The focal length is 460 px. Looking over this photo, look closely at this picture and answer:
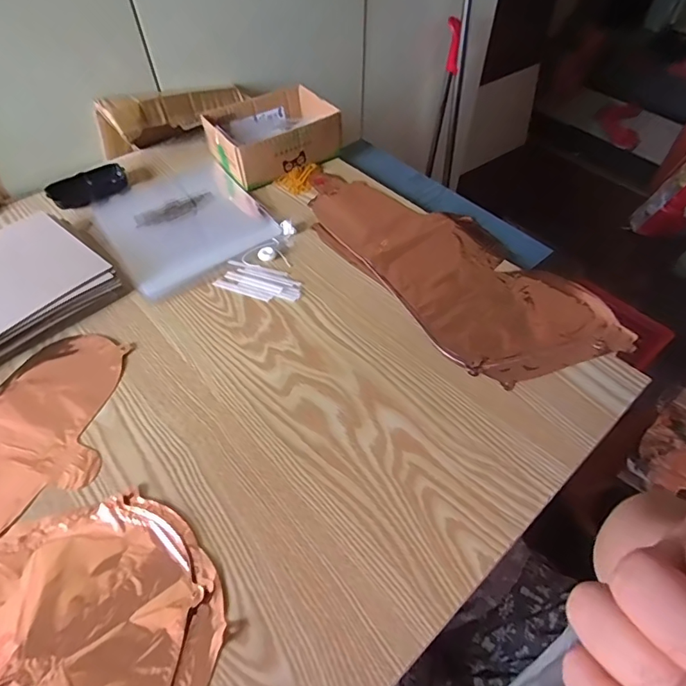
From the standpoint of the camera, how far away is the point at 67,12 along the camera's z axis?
0.700 metres

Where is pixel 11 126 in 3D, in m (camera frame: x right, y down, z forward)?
(-0.548, -0.358, 0.760)

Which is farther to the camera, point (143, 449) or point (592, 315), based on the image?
point (592, 315)

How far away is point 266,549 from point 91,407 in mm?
244

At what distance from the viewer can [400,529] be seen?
408 mm

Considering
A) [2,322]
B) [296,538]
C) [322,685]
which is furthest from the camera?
[2,322]

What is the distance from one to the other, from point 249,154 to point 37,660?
61.3cm

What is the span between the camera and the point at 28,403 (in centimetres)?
48.6

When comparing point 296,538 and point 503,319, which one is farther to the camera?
point 503,319

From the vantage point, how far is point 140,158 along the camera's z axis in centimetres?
76.4

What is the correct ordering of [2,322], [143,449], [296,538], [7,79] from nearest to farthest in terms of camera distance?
1. [296,538]
2. [143,449]
3. [2,322]
4. [7,79]

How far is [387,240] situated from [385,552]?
0.396m

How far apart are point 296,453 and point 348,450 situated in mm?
51

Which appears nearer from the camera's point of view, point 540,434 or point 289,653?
point 289,653

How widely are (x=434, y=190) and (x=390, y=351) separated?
14.38 inches

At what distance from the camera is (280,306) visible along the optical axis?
570 millimetres

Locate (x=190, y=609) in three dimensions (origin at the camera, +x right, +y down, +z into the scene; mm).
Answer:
(-121, 212, 366)

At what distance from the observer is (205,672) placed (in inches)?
13.57

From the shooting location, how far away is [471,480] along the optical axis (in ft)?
1.426

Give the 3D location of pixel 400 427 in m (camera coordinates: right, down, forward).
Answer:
(0.058, 0.086, 0.468)

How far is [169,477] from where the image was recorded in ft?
1.428

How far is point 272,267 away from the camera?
611mm

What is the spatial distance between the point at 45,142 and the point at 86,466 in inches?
25.46
